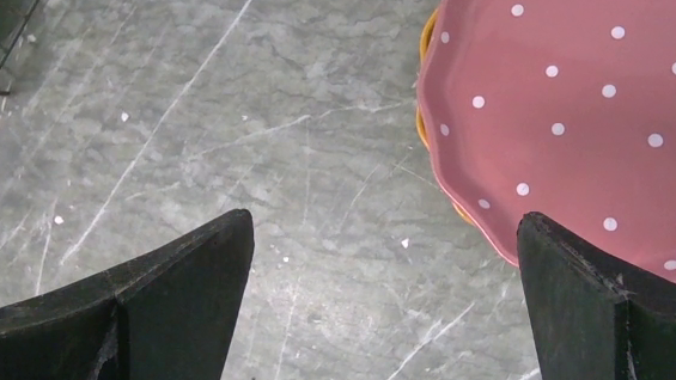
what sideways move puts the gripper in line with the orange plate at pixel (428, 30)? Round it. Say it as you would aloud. right: two centimetres
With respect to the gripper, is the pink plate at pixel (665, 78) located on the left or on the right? right
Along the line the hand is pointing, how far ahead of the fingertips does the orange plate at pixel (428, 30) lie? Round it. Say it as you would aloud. fifteen centimetres
